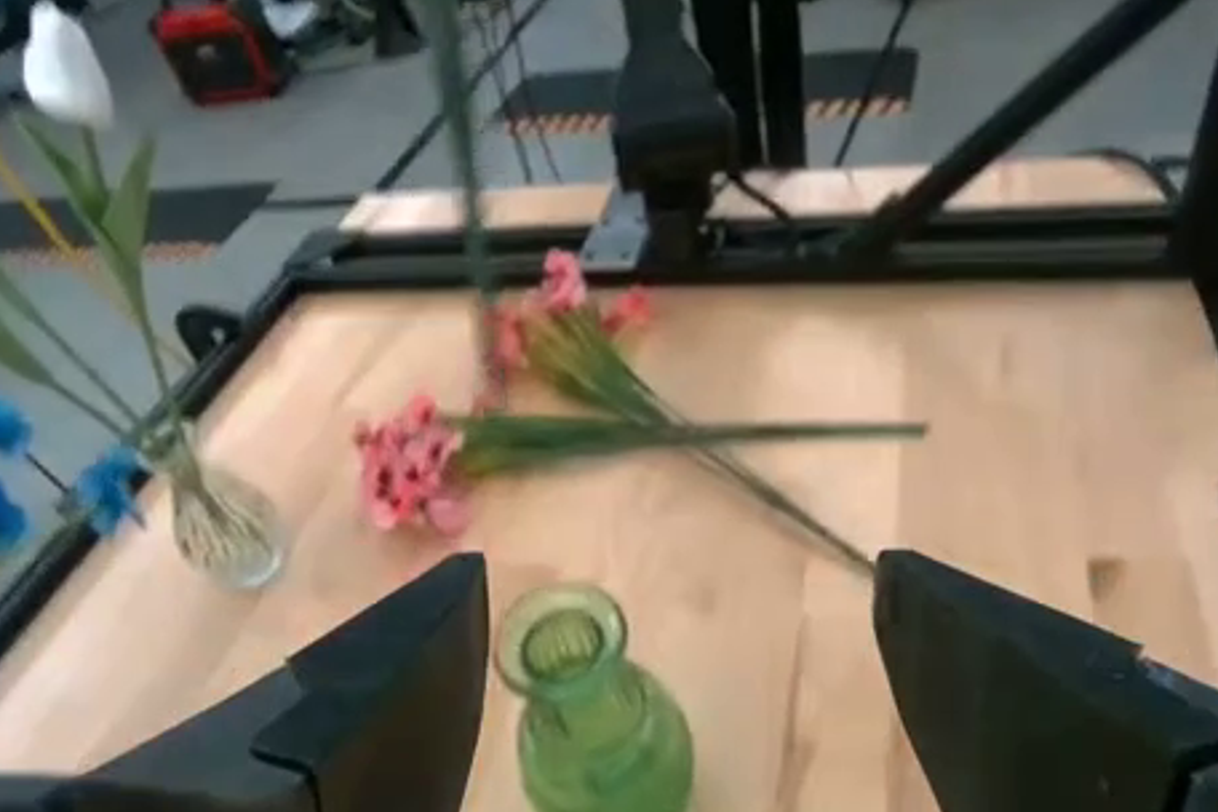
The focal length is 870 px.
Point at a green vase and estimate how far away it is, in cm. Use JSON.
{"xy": [604, 735], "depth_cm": 33.6}
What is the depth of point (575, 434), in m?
0.588
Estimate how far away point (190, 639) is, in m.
0.534
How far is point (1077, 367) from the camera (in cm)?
55.7
